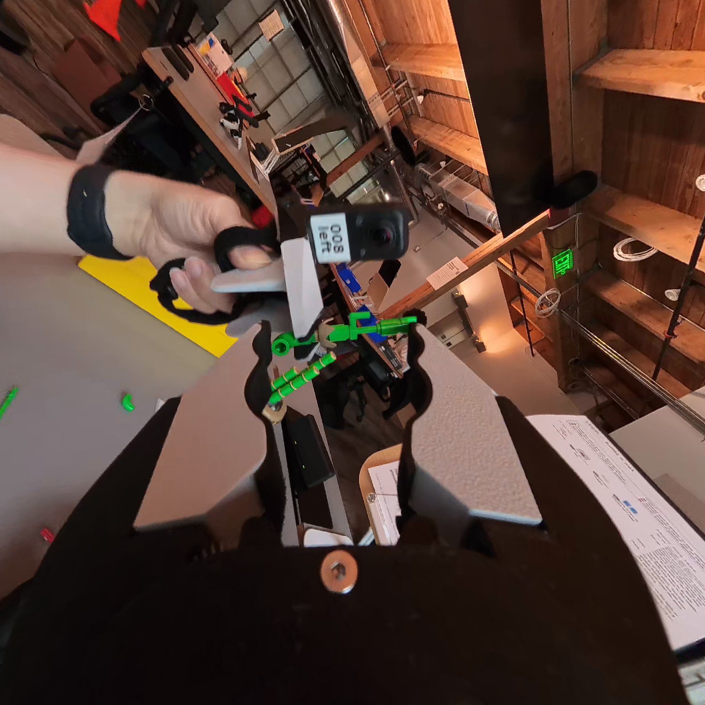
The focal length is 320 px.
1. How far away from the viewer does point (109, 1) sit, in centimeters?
316.2
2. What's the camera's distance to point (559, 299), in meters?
4.410
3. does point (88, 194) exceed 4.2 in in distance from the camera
Yes.
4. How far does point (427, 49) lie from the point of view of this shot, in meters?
4.503
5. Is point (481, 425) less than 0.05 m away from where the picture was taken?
No.
